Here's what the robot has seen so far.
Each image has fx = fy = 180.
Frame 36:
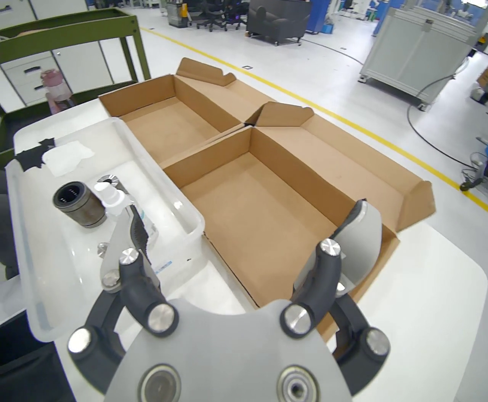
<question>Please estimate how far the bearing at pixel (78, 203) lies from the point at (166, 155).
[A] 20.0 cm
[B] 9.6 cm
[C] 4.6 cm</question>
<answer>A</answer>
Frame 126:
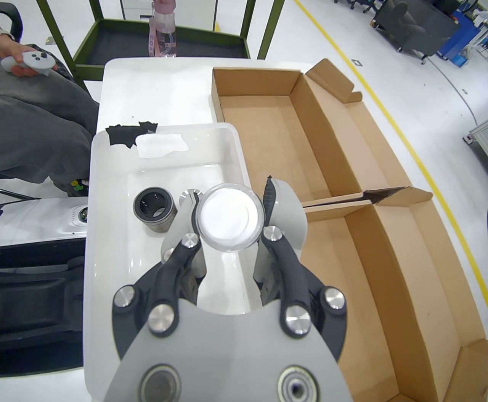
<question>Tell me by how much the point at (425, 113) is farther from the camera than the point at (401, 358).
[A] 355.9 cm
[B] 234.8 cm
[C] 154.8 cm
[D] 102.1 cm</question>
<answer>C</answer>
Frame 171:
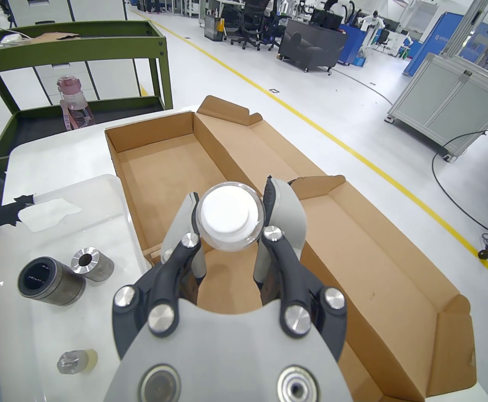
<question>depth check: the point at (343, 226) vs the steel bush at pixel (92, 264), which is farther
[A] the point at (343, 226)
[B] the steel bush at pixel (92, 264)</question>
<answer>A</answer>
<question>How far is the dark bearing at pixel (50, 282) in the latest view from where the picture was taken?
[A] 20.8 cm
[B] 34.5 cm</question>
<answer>A</answer>
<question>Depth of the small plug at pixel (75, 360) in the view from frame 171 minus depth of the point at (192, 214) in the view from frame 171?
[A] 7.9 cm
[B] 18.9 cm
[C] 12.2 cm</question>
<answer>A</answer>
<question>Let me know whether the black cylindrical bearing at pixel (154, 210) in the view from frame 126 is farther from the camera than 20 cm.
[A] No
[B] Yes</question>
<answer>B</answer>
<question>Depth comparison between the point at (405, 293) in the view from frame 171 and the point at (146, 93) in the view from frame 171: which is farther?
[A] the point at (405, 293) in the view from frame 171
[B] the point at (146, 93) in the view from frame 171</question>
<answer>B</answer>
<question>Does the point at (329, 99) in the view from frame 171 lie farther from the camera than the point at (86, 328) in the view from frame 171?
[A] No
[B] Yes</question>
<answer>B</answer>
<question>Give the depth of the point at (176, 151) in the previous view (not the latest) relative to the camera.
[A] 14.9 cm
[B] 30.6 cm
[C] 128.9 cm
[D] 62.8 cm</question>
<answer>B</answer>
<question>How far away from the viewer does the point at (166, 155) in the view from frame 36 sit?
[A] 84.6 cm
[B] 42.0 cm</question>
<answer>B</answer>
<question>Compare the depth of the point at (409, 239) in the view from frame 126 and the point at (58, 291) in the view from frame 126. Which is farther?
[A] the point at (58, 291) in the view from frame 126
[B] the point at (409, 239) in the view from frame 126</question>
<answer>A</answer>
